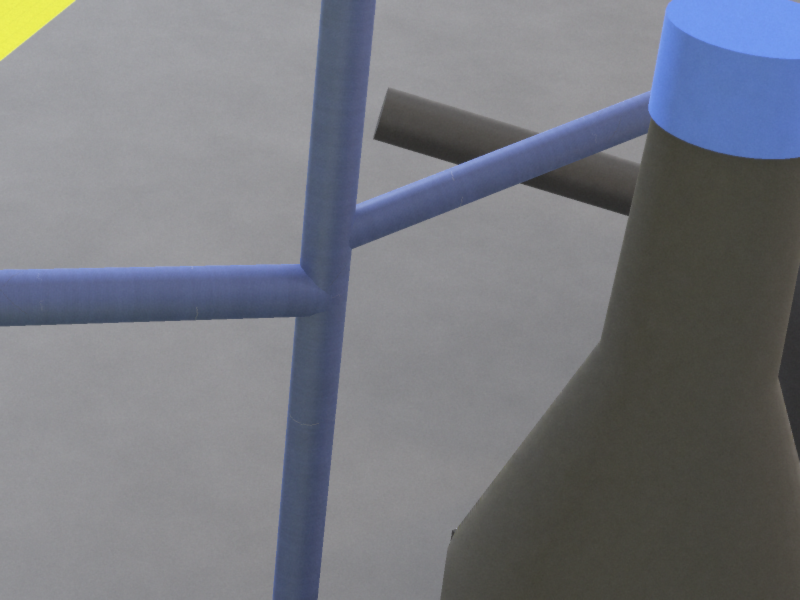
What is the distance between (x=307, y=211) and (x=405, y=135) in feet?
1.032

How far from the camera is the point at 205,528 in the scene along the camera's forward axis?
0.651 meters

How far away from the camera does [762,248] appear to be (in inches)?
11.45

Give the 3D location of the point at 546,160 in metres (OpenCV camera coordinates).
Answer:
(0.033, -0.032, 0.403)

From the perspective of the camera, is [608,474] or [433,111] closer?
[608,474]

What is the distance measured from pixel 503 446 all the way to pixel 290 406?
0.311 metres

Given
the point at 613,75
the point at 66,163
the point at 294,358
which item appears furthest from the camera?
the point at 613,75

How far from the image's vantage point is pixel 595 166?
705 mm

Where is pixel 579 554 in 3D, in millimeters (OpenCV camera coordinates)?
(31, 45, 311)

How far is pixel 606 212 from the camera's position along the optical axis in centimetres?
91.6

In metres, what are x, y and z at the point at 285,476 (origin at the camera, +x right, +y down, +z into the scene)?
(-0.027, 0.042, 0.425)

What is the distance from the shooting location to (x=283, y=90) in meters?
1.014

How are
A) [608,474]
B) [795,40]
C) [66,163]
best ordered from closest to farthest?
[795,40], [608,474], [66,163]

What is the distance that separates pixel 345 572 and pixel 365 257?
0.792 ft

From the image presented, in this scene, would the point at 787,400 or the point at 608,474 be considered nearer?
the point at 608,474

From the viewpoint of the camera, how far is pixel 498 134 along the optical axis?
702 mm

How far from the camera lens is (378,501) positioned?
2.218 feet

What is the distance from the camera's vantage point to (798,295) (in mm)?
699

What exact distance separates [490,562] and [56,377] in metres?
0.433

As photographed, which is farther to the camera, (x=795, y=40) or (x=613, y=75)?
(x=613, y=75)

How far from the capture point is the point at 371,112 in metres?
0.999

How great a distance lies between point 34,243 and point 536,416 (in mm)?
254

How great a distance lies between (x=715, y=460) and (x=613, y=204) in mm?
411
